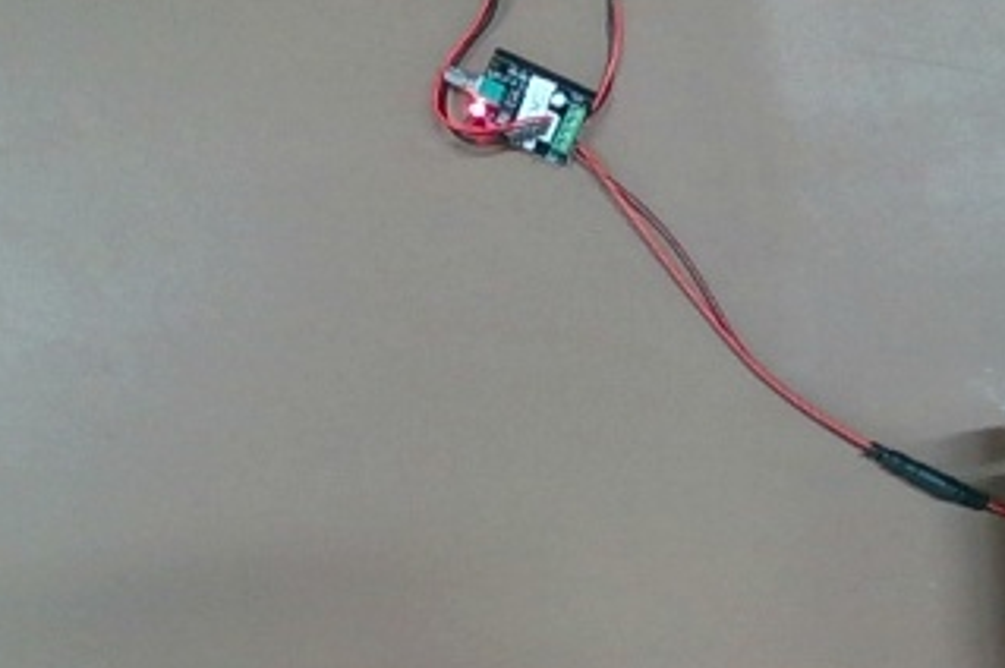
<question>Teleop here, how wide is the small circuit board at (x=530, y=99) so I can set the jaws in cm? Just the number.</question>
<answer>3.4</answer>
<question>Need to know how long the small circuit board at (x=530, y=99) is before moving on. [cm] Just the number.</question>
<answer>5.0</answer>
